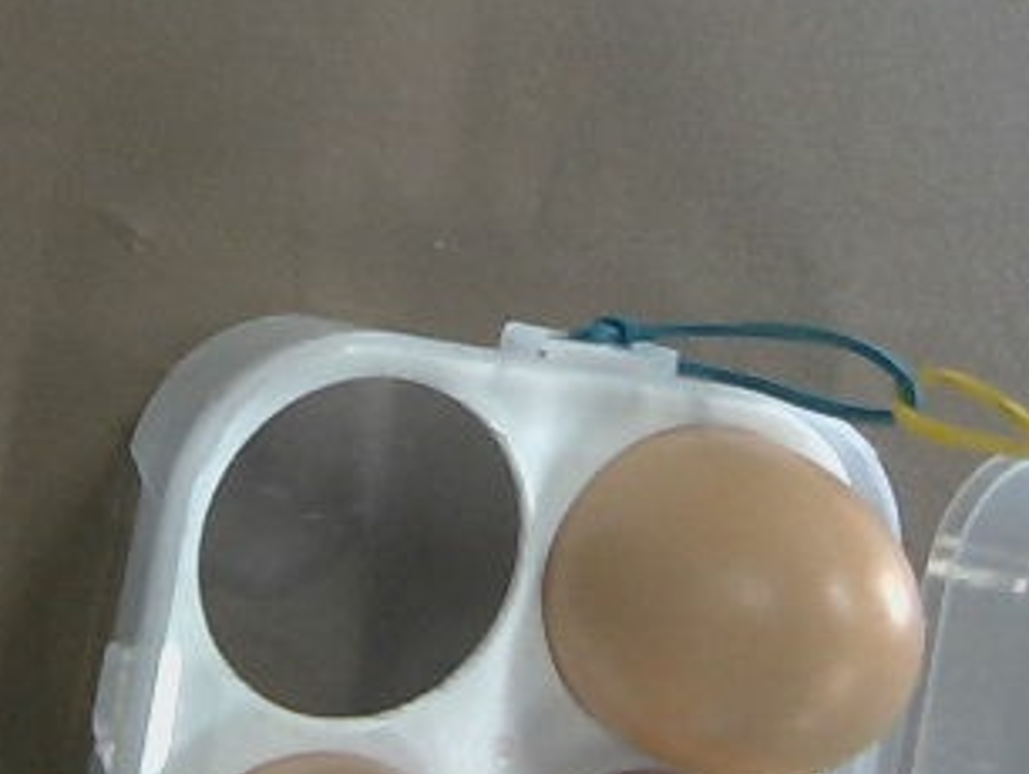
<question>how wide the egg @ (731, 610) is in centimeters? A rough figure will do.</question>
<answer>Something like 5 centimeters.</answer>
